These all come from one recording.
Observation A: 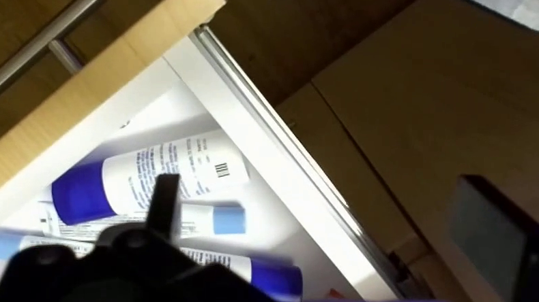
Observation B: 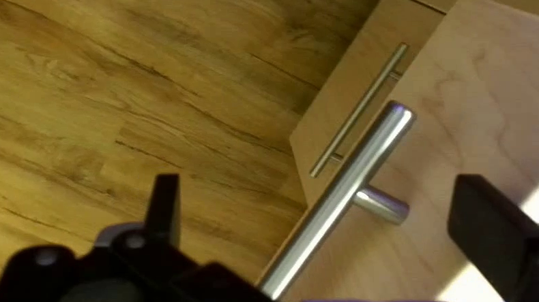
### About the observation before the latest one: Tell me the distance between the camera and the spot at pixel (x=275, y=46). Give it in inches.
40.3 inches

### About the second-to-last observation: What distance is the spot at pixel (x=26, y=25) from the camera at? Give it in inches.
38.5 inches

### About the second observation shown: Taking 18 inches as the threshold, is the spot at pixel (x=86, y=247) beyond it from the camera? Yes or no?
yes

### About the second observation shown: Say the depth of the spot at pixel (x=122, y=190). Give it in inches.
41.5 inches

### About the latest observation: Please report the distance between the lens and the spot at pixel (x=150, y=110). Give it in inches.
38.7 inches

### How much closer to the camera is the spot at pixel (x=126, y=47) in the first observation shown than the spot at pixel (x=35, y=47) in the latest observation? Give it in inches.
27.3 inches

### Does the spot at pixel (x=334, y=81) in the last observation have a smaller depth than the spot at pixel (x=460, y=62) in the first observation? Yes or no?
no

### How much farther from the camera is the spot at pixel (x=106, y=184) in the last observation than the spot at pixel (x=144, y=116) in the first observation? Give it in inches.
28.5 inches

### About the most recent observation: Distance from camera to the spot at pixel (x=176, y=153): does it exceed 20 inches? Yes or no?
yes

